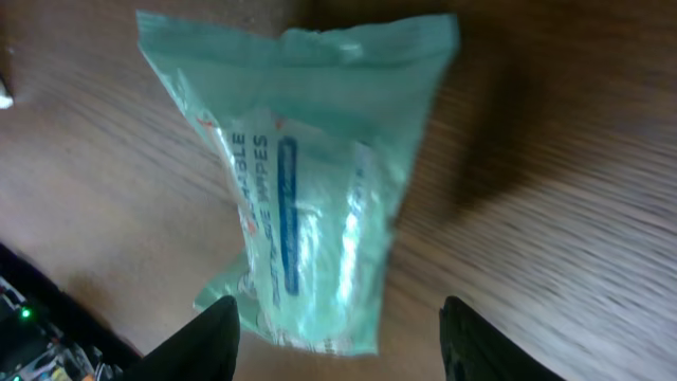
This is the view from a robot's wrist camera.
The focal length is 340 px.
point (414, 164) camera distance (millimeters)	106
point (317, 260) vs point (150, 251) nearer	point (317, 260)
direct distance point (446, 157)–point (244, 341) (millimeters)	194
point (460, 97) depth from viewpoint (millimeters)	91
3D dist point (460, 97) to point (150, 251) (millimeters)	229
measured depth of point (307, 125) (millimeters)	82
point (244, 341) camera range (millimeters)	228
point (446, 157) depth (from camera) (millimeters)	100
